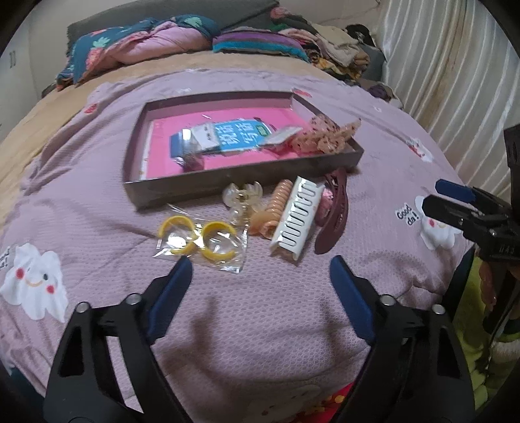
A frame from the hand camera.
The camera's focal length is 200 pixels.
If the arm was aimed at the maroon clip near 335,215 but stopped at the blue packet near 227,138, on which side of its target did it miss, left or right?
Left
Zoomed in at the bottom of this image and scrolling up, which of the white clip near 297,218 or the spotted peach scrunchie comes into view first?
The white clip
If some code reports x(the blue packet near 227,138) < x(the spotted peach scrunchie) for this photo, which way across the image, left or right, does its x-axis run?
Right
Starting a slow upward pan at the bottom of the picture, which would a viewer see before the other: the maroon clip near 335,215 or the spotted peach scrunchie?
The maroon clip
